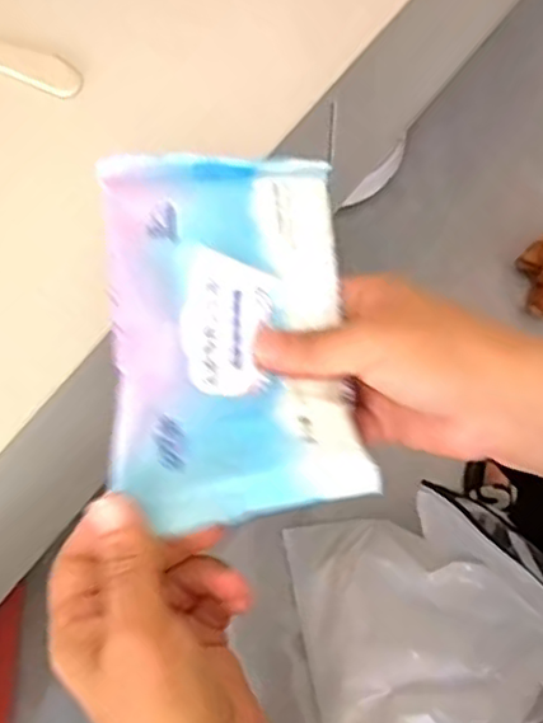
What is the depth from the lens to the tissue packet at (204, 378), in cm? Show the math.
Opposite edges: (235, 159), (235, 526)
True size across the line of sight ≈ 16.4 cm
Apparent size = 526 - 159 = 367 px
Focal length ≈ 780 px
Depth = focal length · true size / apparent size = 780 · 16.4 / 367 = 34.9 cm
